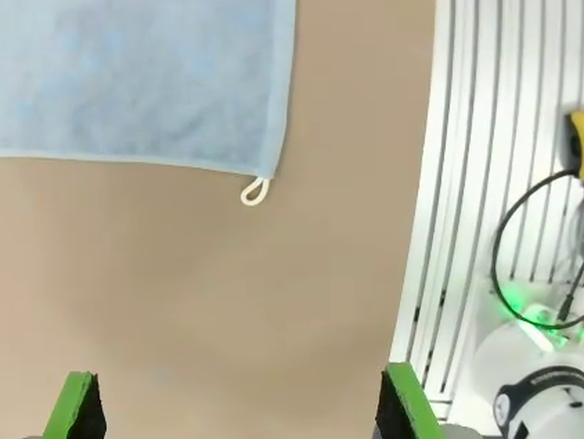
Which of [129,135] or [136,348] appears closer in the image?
[129,135]

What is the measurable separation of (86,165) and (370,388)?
37.4 centimetres

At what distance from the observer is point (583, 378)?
1.626 feet

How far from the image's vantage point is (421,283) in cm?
62.8

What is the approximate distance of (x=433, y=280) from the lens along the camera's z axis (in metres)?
0.627

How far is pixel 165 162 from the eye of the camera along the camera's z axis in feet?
1.530

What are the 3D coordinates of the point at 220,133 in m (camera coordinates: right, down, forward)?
(-0.065, -0.079, 0.455)

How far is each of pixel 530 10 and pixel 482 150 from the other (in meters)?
0.189

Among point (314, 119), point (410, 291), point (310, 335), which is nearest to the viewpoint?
point (314, 119)

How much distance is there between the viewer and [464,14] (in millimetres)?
545

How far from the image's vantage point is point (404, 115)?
1.451 ft

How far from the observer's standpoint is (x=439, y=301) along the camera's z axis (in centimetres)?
63.3

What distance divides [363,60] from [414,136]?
82mm

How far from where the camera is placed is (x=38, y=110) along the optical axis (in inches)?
18.13

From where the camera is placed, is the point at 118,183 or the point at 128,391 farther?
the point at 128,391

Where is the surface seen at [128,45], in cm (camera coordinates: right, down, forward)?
(-15.3, -16.8, 44.1)

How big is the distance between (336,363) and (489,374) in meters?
0.232

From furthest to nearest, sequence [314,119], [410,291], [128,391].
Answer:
1. [410,291]
2. [128,391]
3. [314,119]

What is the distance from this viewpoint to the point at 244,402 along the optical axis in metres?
0.526

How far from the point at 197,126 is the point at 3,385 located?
42.4 cm

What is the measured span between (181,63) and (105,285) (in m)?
0.243

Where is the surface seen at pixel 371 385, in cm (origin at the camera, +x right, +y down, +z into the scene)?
(8.7, 17.5, 51.0)

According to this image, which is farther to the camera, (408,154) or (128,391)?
(128,391)
